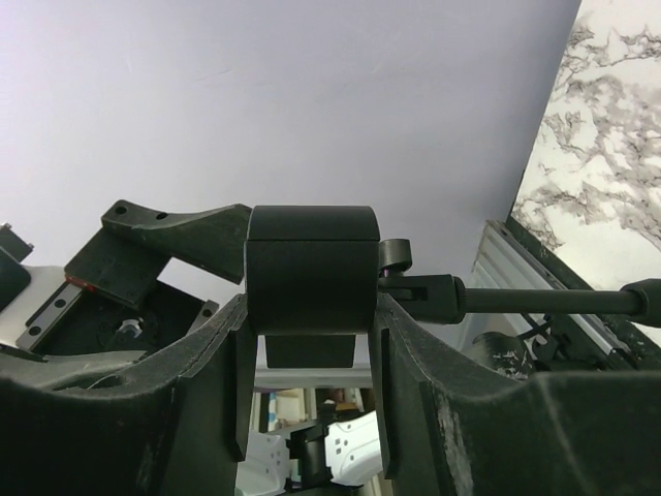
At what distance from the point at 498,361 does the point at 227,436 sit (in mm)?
323

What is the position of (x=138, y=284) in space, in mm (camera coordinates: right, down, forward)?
(-121, 21, 252)

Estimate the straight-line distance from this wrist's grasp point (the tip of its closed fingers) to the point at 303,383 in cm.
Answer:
59.3

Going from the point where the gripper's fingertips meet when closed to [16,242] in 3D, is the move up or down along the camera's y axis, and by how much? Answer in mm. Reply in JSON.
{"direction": "up", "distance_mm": 24}

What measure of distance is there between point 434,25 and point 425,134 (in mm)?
131

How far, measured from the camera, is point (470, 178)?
1.925 ft

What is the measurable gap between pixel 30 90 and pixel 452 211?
579 mm

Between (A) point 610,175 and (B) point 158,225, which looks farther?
(A) point 610,175

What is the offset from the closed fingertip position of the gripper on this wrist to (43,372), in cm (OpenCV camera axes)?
(-12.9, 3.7, 3.8)

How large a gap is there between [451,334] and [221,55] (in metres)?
0.579

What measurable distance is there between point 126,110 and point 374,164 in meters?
0.328

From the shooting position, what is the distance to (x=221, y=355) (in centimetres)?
9.2

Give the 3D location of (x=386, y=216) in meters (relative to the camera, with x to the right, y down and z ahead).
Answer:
(0.080, -0.051, 0.609)

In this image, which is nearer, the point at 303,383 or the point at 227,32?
the point at 227,32

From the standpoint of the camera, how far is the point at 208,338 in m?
0.098

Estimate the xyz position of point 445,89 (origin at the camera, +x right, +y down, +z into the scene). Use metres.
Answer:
(0.145, -0.207, 0.520)

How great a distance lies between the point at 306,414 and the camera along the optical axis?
225.1 cm

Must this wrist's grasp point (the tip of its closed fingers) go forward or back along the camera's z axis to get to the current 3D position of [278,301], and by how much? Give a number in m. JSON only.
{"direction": "back", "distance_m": 0.029}

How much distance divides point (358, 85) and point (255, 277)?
45.2 centimetres

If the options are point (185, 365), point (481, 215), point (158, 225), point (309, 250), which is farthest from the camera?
point (481, 215)

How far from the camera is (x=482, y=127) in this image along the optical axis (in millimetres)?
549

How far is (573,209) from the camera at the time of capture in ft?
1.467

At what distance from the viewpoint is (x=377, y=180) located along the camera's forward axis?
0.578 metres

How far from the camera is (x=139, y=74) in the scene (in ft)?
1.594

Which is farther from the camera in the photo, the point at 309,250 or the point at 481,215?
the point at 481,215

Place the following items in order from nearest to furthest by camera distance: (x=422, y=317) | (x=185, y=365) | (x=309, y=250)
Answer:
(x=185, y=365) → (x=309, y=250) → (x=422, y=317)

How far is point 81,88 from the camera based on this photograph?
1.606 ft
